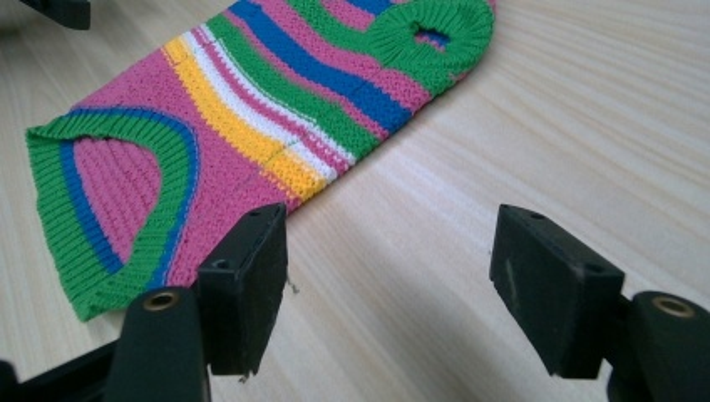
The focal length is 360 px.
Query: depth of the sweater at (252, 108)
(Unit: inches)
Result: 7.6 in
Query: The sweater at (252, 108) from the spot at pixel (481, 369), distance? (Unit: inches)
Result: 6.3 in
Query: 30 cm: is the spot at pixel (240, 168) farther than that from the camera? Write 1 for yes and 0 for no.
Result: 0
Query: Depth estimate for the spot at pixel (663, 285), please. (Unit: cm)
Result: 12.3 cm
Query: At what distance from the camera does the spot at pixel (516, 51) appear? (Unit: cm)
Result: 18.4 cm
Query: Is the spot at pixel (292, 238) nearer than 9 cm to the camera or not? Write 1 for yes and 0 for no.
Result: 0
